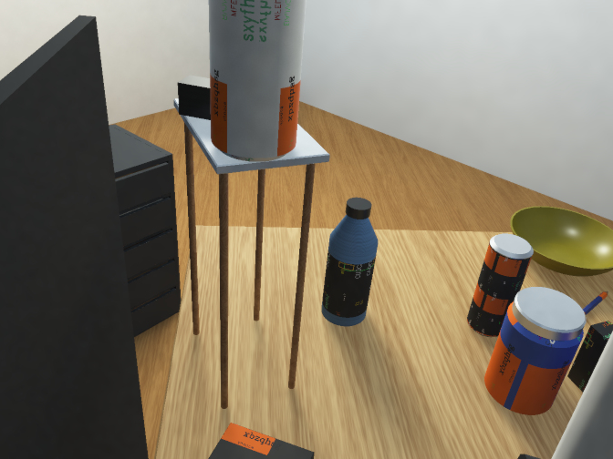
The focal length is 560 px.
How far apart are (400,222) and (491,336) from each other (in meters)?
1.93

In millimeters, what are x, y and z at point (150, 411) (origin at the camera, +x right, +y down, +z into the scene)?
(-443, 521, 1629)

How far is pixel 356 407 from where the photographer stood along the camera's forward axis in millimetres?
610

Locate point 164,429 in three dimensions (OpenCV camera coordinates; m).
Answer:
(-0.142, 0.202, 0.573)

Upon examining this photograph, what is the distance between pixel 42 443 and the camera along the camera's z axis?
0.57m

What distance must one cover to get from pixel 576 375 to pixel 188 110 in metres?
0.54

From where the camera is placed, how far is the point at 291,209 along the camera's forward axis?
8.704 ft

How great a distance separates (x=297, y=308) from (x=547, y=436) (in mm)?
309

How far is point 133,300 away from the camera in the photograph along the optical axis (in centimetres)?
178.5

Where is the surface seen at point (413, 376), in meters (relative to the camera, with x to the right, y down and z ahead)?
(0.127, 0.174, 0.654)

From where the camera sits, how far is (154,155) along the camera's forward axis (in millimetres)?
1662

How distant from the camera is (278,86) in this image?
0.41 meters

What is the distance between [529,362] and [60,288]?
0.51 meters

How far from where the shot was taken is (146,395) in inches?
65.93

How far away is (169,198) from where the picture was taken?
5.674ft

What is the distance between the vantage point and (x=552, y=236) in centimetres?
93.8

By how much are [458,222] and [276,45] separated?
2405 mm
